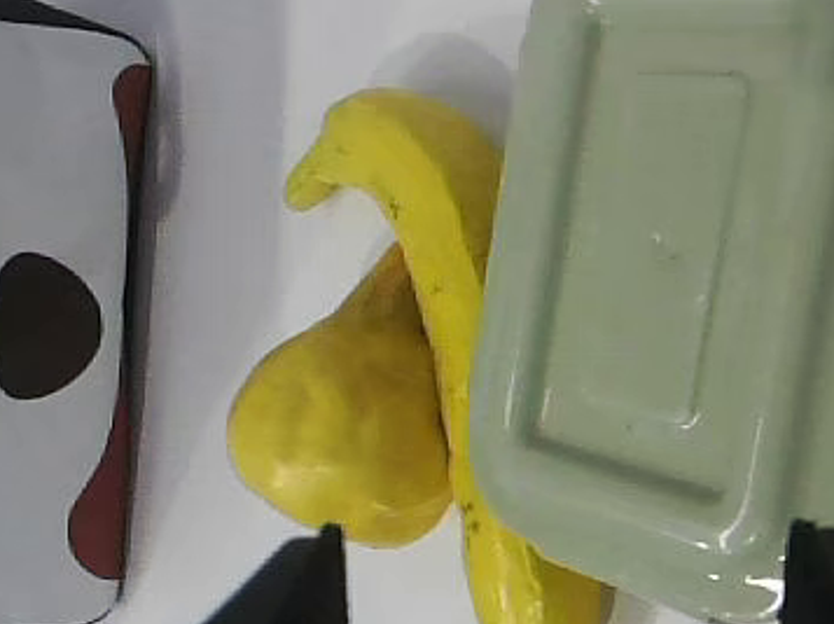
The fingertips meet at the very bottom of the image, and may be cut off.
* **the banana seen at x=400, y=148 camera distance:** 0.313 m
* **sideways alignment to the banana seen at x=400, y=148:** Left: 0.039 m
